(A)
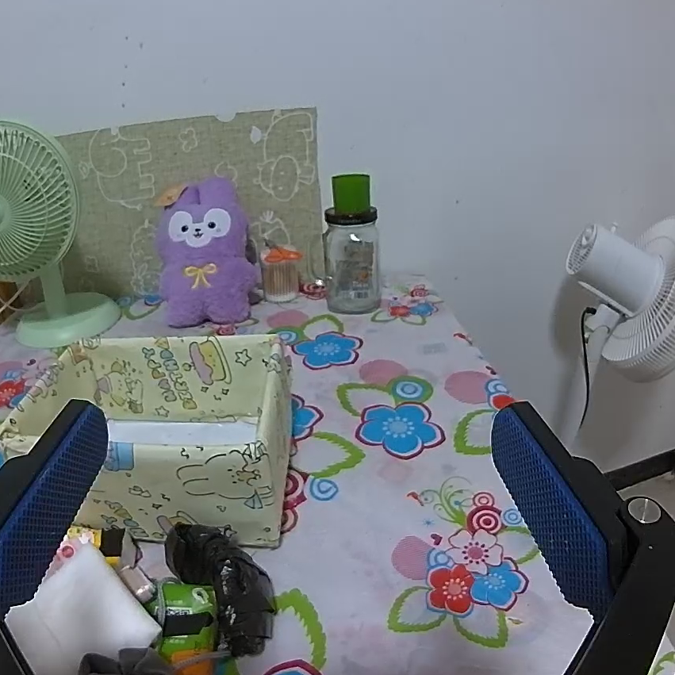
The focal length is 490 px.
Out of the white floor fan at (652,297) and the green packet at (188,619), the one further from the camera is the white floor fan.
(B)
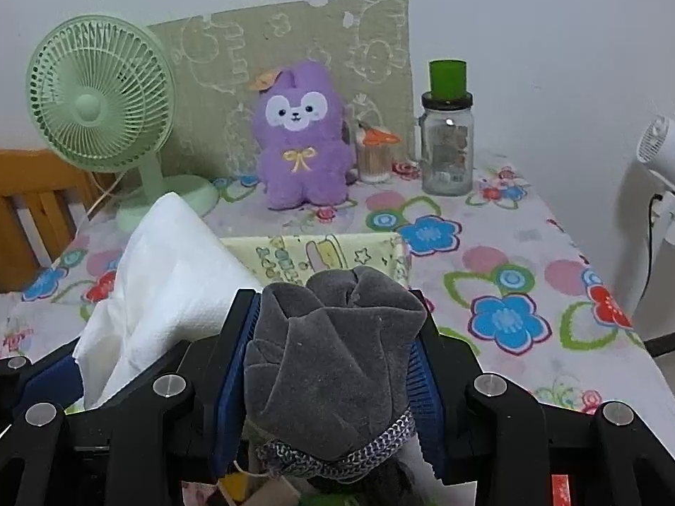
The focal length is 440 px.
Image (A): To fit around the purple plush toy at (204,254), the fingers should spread thirteen centimetres.
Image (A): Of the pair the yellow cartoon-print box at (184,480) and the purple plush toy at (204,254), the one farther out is the purple plush toy.
